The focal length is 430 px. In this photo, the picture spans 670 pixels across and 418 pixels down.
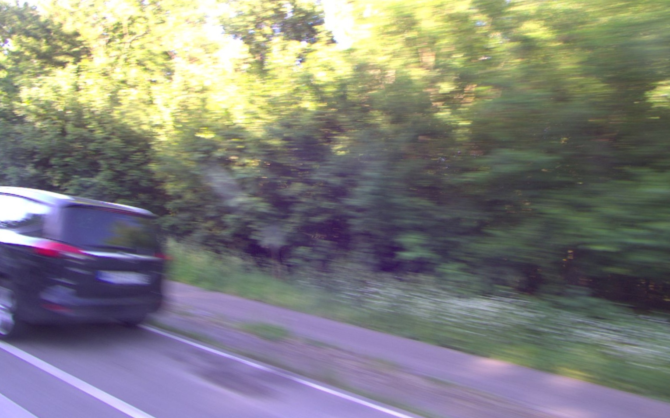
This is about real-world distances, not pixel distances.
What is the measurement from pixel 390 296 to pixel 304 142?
15.6 ft

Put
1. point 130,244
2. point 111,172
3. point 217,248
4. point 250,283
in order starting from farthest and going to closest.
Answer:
point 111,172
point 217,248
point 250,283
point 130,244

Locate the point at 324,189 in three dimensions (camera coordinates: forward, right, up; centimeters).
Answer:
(1181, -28, 50)

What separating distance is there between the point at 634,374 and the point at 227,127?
11175mm

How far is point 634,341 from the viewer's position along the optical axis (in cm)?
719

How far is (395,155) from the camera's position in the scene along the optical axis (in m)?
8.88

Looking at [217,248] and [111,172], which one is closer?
[217,248]

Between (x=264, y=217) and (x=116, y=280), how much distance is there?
7.41 m

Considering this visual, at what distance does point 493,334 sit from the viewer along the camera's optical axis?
7959 millimetres

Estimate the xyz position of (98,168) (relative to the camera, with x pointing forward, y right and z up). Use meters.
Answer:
(17.09, -9.39, 1.52)

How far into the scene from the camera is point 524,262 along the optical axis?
886 cm

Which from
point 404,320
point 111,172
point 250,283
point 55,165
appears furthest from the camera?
point 111,172

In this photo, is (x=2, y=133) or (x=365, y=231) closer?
(x=365, y=231)

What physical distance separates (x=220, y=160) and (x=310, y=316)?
6328mm

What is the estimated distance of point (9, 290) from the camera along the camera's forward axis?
449cm

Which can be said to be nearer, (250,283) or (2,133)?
(250,283)

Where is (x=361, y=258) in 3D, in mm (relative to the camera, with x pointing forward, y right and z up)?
(11655, 730, -1290)

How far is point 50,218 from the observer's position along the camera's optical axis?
15.0 ft

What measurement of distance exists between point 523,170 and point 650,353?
3.61 m

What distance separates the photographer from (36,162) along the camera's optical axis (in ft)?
58.4

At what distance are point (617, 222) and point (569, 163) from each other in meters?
1.72

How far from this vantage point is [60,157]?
16560 millimetres

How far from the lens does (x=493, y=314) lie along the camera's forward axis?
8.18m
